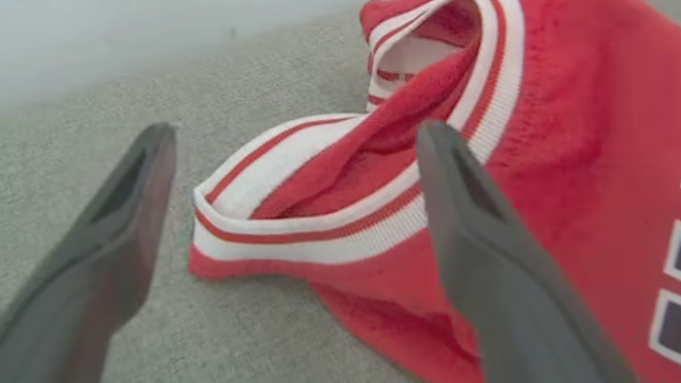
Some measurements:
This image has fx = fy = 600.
(1) Could you tell me how far apart the surface at (85, 151) and the surface at (27, 198) really are? Measure in centimetres. No need to be exact. Use a full sentence.
Solution: The segment joining the surface at (85, 151) and the surface at (27, 198) has a length of 3 centimetres.
(2) From this vantage point, how far off is the surface at (310, 39)? Measure in centimetres. No need to be exact. Use a full sentence.
Solution: The distance from the camera to the surface at (310, 39) comes out to 32 centimetres.
(3) How far does the surface at (352, 375) lie from the point of view of this shot? Measure in centimetres. No need to be exact. Use a full sentence.
Solution: From where the picture was taken, the surface at (352, 375) is about 19 centimetres away.
(4) For this photo, is the surface at (97, 124) or the surface at (251, 366) closer to the camera? Use a full sentence.
Solution: Comparing the surface at (97, 124) and the surface at (251, 366), the smaller distance from the camera belongs to the surface at (251, 366).
(5) depth from camera for the surface at (85, 151)
Measure in centimetres. No need to be exact. Use a full sentence.
Solution: Measured from the camera, the surface at (85, 151) is 25 centimetres away.
(6) Are the camera and the surface at (266, 382) separated by more than 10 centimetres? Return a boolean.
Solution: True
(7) What's the depth to the surface at (27, 198)? Measure in centimetres. No need to be exact. Use a full sentence.
Solution: The camera is separated from the surface at (27, 198) by 22 centimetres.
